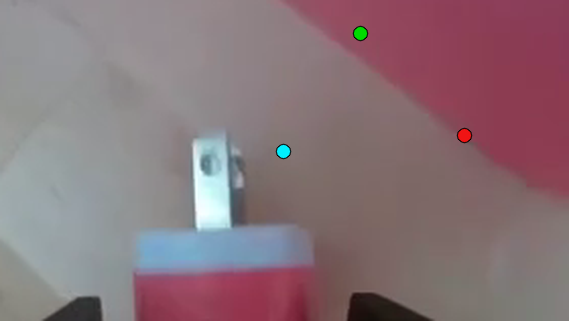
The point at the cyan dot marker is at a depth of 13.5cm.
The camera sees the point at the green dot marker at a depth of 13.8cm.
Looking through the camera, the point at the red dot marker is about 13.5cm away.
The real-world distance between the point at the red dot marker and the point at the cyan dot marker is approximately 3.5cm.
